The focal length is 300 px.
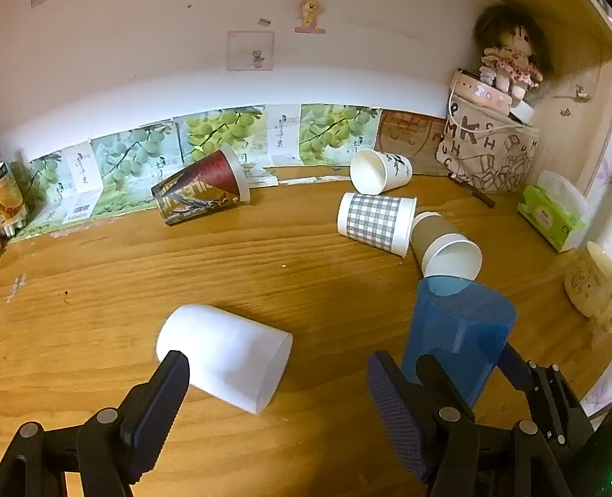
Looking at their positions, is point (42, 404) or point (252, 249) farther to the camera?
point (252, 249)

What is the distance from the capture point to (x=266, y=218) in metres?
0.383

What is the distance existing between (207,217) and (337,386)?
0.270m

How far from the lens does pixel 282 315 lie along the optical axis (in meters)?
0.272

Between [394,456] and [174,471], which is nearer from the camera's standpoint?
[174,471]

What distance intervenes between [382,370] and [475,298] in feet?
0.338

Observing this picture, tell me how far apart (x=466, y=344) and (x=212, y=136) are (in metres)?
0.466

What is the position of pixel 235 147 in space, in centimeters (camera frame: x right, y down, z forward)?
(-11.7, -17.8, 48.5)

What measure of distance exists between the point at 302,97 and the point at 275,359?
42.7cm

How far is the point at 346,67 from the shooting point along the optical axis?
1.437 ft

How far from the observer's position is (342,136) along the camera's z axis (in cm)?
52.7

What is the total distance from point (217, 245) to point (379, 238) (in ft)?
0.609

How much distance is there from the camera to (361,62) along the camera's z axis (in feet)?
1.432

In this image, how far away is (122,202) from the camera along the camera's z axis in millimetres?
402

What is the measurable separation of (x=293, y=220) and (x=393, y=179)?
0.168m

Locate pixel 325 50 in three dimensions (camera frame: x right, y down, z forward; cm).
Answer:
(4.1, -32.6, 41.1)

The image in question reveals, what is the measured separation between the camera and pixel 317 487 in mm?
159

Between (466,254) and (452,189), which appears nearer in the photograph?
(466,254)

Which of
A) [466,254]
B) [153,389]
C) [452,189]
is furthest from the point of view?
[452,189]

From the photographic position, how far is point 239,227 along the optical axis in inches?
14.41

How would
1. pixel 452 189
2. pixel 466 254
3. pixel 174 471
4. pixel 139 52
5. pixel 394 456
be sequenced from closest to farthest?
pixel 174 471
pixel 394 456
pixel 466 254
pixel 139 52
pixel 452 189

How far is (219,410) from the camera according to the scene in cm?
19.7

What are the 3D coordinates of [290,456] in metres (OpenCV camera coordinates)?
(-0.008, 0.149, 0.176)
